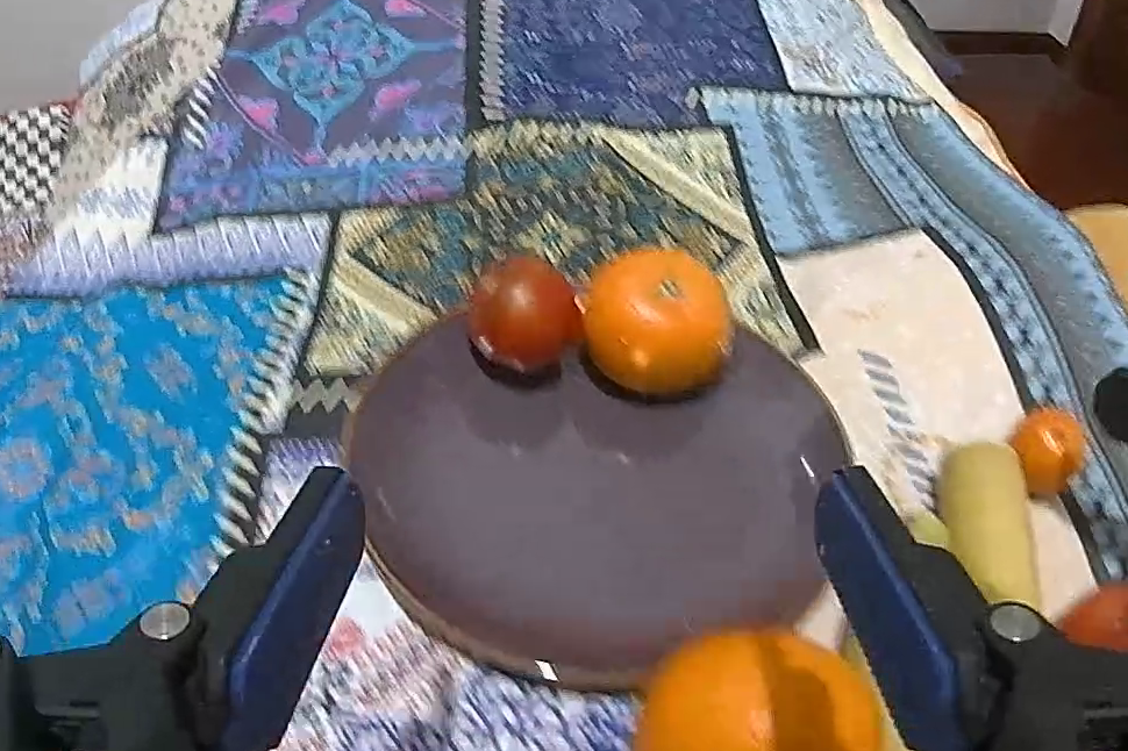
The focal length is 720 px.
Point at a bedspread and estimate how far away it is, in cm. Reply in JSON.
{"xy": [383, 97], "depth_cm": 43.4}
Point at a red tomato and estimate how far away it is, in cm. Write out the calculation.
Position in the image: (521, 310)
Endpoints: (515, 257), (532, 377)
Size in pixels = √((532 - 515)² + (377 - 257)²) = 121 px
Real size ≈ 5.0 cm
Distance from the camera = focal length · real size / size in pixels = 720 · 5.0 / 121 = 29.8 cm
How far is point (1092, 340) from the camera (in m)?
0.295
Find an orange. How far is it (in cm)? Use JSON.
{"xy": [659, 321], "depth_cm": 28.3}
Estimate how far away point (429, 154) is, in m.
0.411
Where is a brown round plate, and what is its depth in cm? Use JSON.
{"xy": [591, 528], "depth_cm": 25.0}
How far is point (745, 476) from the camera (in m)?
0.270
